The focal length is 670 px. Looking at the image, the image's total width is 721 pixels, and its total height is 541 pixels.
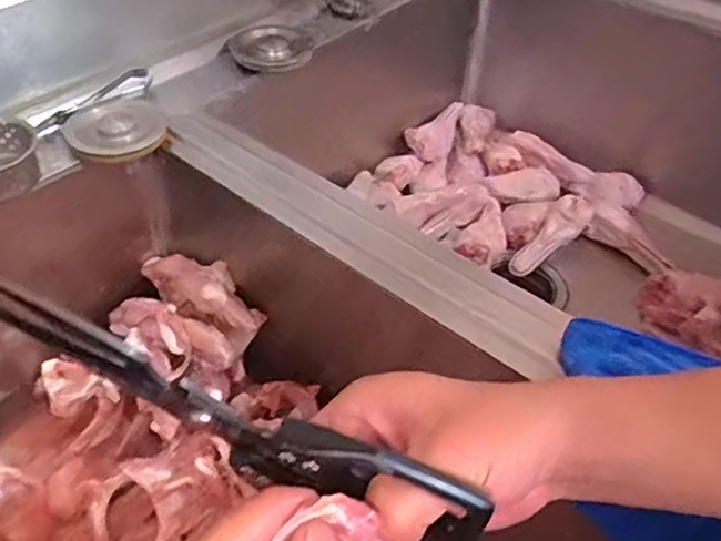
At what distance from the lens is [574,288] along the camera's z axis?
836 millimetres

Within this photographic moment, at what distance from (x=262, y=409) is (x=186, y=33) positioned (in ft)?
1.332

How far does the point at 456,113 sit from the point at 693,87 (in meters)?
0.314

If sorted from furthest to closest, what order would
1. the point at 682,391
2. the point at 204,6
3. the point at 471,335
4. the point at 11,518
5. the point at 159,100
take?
the point at 204,6 > the point at 159,100 > the point at 11,518 > the point at 471,335 > the point at 682,391

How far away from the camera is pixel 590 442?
30.6 centimetres

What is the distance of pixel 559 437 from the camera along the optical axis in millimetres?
304

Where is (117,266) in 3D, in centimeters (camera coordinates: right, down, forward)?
(-24.5, -0.5, 66.0)

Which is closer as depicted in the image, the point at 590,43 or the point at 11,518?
the point at 11,518

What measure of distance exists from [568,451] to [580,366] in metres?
0.100

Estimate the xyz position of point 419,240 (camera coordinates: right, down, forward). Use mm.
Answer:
(42, -23, 482)

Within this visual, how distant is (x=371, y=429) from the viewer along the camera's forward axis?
0.297 metres

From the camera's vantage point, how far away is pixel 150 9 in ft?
2.206

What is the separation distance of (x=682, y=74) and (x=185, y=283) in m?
0.690

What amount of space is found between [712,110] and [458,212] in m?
0.382

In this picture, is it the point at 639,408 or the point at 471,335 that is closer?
the point at 639,408

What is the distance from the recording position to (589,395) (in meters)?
0.317

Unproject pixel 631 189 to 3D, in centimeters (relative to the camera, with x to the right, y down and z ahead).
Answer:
(36.2, -11.1, 90.7)

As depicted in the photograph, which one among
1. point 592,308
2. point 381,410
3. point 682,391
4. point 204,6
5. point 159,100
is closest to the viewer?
point 381,410

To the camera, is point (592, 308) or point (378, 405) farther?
point (592, 308)

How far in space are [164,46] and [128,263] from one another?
9.35 inches

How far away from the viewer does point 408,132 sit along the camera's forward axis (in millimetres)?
918

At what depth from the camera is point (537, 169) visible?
92.6cm

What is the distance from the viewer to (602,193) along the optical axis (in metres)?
0.925
